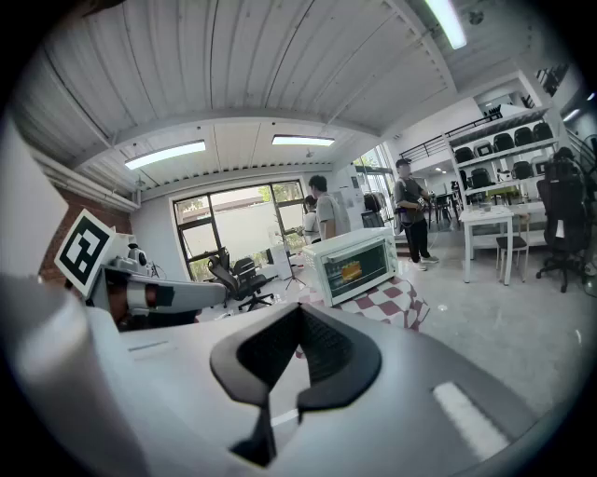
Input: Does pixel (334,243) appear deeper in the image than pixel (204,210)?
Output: No
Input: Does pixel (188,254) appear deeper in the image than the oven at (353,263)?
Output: Yes
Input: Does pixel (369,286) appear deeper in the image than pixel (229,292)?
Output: No
